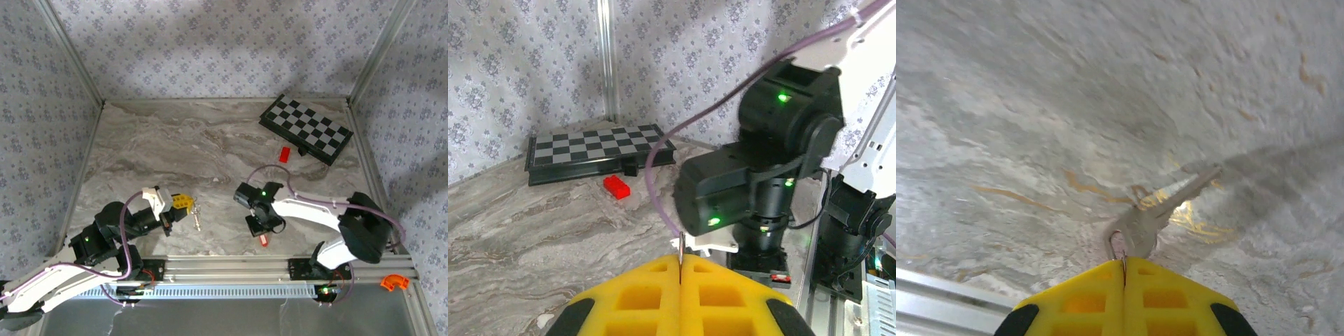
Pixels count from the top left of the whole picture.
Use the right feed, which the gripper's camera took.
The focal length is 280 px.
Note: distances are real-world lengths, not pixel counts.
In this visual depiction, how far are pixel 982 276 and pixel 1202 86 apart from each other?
0.440 ft

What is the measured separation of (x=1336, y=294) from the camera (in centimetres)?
13.6

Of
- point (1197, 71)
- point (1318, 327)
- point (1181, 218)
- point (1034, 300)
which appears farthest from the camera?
point (1318, 327)

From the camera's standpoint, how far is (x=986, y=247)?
0.129m

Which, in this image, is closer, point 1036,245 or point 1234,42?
point 1234,42

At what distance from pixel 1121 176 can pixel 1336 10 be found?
8.3 centimetres

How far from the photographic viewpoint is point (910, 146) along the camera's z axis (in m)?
0.105

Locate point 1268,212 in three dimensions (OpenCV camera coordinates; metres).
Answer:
(0.061, 0.018, 0.113)

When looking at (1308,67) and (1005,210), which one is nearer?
(1308,67)

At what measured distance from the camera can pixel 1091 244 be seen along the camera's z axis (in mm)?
125

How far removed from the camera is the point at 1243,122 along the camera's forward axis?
0.096 metres

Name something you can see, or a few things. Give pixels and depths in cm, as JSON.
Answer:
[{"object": "flat silver key", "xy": [1157, 212], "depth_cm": 11.5}]

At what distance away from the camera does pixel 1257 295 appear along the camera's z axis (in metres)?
0.138

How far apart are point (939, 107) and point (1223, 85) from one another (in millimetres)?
97

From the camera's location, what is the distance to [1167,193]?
111mm

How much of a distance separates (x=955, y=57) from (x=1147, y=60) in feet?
0.202

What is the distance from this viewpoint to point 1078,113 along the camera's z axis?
0.096m

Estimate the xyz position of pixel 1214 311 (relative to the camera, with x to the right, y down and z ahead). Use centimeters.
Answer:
(2.1, 3.1, 6.0)
